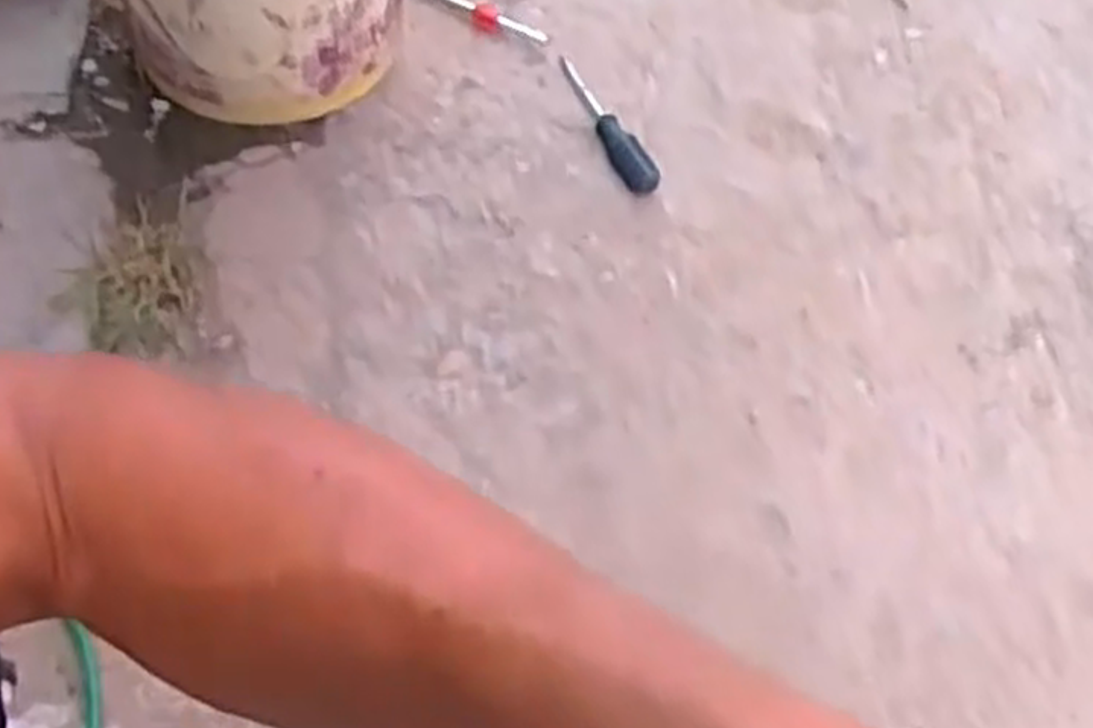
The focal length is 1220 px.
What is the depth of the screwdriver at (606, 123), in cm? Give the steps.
Edges: (558, 58), (654, 192)
Physical size across the line of sight: about 16.2 cm
Size in the image = sqrt((654 - 558)^2 + (192 - 58)^2) = 165 px
Distance from the camera = focal length * physical size / size in the image = 1220 * 16.2 / 165 = 119.8 cm
